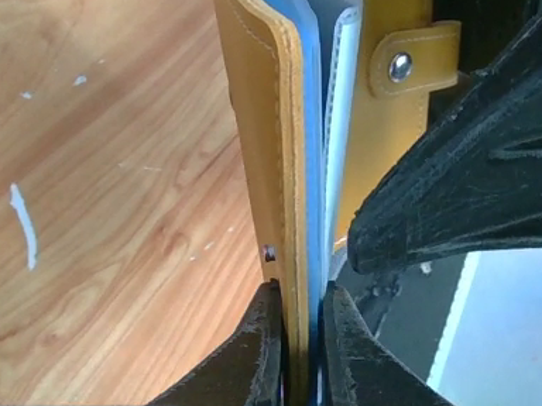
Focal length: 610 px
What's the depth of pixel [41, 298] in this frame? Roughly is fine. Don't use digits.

Twenty-four centimetres.

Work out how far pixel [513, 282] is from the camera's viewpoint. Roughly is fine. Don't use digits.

Forty-nine centimetres.

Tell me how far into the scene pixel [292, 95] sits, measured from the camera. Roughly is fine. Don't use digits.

Ten centimetres.

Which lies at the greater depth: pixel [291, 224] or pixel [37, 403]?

Pixel [37, 403].

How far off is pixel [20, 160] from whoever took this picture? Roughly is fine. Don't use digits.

Twenty-five centimetres.

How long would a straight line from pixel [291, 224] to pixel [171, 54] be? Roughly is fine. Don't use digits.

Twenty-three centimetres.

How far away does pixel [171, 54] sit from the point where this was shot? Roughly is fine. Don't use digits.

Thirty-one centimetres.

